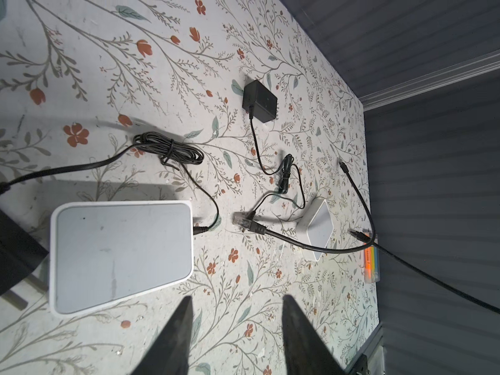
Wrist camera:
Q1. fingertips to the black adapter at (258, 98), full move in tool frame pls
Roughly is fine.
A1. right 3 centimetres, up 6 centimetres, forward 25 centimetres

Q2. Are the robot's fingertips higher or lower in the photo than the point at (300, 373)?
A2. higher

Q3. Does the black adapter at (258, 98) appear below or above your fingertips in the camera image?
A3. above

